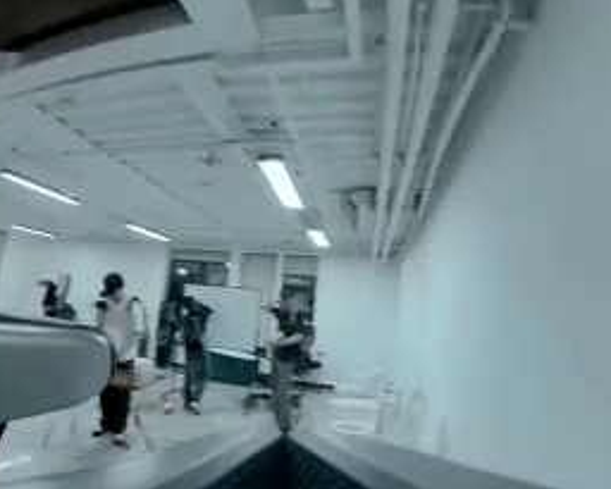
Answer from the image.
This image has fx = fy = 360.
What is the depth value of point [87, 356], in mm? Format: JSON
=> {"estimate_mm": 104}
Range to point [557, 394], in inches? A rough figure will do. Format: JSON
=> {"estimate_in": 32}
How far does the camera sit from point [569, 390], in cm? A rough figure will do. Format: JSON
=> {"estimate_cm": 76}
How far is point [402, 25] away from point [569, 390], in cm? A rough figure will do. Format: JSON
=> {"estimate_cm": 125}
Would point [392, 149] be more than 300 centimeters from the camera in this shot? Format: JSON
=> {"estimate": false}
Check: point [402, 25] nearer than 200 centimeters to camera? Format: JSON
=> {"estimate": true}
